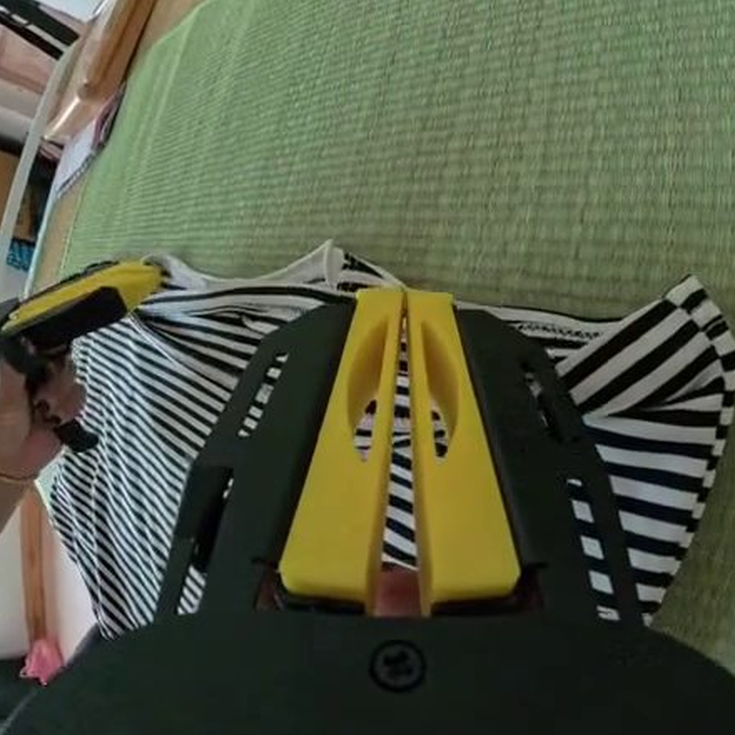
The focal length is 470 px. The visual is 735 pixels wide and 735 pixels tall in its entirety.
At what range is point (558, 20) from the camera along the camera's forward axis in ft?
0.688

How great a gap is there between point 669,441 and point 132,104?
929 millimetres

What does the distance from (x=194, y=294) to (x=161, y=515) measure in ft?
0.696

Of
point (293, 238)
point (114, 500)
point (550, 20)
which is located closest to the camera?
point (550, 20)

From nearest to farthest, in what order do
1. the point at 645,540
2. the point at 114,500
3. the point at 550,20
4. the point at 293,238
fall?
the point at 645,540, the point at 550,20, the point at 293,238, the point at 114,500

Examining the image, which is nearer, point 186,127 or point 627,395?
point 627,395

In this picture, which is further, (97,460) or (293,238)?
(97,460)

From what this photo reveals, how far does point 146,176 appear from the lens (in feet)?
1.945

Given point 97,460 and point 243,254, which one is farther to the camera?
point 97,460

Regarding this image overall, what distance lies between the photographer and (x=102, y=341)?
1.847 ft

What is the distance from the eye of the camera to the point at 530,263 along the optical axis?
0.220 meters

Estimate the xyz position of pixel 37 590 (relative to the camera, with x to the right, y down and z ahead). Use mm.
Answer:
(-2961, 2078, 3419)

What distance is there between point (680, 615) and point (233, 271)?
15.62 inches

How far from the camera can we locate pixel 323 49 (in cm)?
35.3

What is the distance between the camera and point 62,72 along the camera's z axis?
1014mm

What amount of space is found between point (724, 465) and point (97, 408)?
24.91 inches

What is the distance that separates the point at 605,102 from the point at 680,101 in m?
0.040

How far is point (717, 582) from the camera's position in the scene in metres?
0.149

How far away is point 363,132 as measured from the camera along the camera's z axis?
309 mm

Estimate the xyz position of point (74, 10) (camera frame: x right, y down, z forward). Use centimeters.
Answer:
(-92.9, -104.0, 99.7)

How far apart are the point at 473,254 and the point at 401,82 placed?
150 mm

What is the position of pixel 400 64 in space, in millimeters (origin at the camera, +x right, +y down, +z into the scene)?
(21, -217, 292)

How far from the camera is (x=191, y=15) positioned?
599 millimetres
